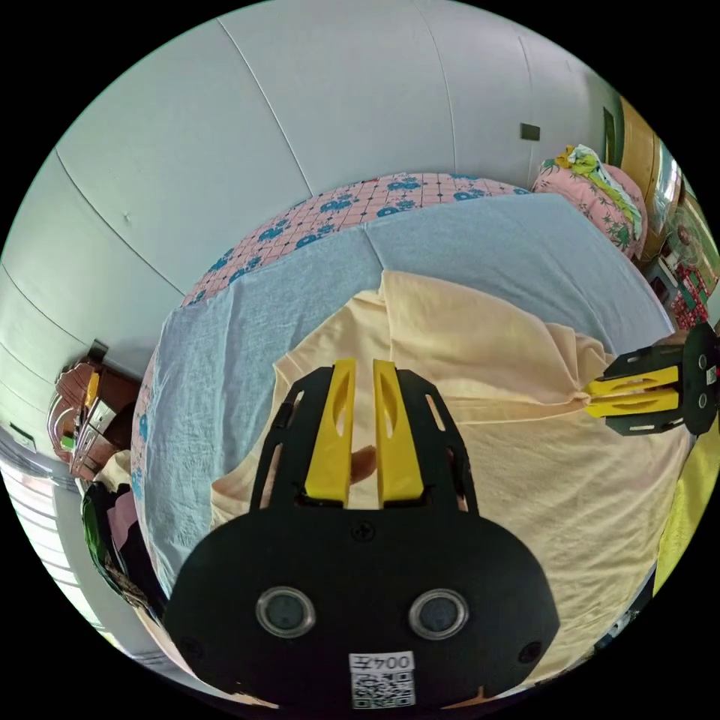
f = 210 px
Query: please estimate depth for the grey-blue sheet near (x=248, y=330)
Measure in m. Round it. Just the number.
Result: 0.35
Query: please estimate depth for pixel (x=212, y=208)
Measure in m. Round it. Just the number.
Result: 0.44
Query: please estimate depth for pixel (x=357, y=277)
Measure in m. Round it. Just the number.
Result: 0.34
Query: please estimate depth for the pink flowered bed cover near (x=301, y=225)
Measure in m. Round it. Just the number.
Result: 0.48
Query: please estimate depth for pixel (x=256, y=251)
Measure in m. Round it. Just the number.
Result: 0.48
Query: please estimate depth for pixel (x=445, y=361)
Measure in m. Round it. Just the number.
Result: 0.24
